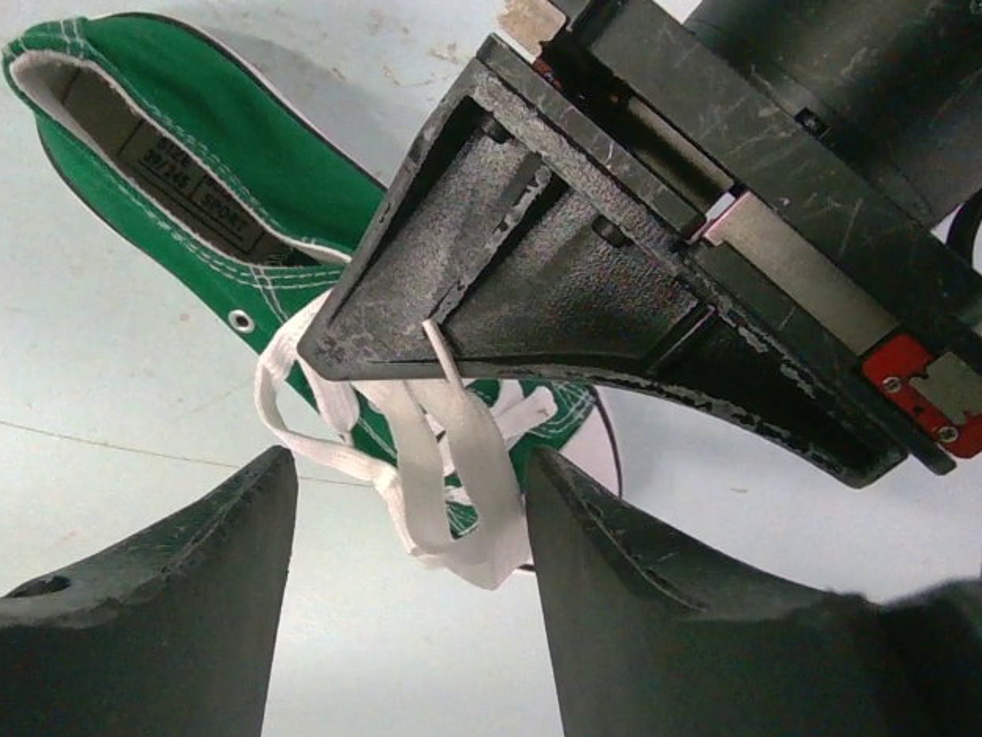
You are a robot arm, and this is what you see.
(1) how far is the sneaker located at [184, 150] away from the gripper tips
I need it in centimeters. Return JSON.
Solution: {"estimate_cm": 10.2}
